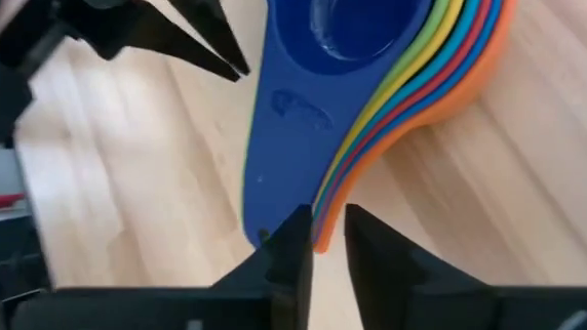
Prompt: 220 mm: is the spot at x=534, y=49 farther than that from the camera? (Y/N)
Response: N.

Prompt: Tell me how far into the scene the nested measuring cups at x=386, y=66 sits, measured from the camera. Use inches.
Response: 3.7 in.

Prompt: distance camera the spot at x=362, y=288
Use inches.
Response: 3.3 in.

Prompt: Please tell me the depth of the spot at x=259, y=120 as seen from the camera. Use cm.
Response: 12.2 cm.

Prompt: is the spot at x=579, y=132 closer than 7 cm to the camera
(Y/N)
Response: N.

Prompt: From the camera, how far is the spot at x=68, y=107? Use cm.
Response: 37.5 cm.

